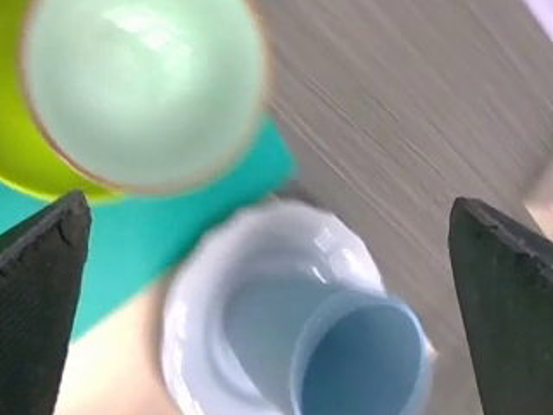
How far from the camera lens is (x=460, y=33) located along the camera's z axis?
0.486 meters

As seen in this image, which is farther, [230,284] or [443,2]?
[443,2]

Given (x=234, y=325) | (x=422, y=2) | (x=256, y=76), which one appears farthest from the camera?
(x=422, y=2)

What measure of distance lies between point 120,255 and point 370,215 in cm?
17.4

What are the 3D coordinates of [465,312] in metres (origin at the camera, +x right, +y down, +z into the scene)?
(0.039, 0.021, 0.142)

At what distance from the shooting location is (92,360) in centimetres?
38.0

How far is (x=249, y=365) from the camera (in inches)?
14.64

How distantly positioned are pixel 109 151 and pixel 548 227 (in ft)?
1.214

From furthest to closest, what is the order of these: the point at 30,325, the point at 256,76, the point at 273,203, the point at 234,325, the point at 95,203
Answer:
the point at 273,203, the point at 234,325, the point at 95,203, the point at 256,76, the point at 30,325

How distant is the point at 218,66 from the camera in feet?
1.110

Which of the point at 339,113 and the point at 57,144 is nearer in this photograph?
the point at 57,144

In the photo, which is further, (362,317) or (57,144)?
(362,317)

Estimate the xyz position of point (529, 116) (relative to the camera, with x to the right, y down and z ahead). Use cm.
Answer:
(20.1, -7.2, 53.0)

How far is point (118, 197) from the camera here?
37.1 cm

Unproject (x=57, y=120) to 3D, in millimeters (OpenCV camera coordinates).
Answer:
(-96, -39, 298)

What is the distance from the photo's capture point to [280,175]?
0.421 m

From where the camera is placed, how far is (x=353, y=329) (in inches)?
15.23

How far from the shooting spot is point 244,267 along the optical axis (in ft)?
1.323

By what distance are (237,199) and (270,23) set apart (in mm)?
110

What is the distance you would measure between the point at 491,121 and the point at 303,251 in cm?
19.6

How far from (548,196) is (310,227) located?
224 millimetres

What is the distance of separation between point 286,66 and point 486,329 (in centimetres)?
31.3

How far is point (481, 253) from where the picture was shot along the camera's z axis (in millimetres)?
130
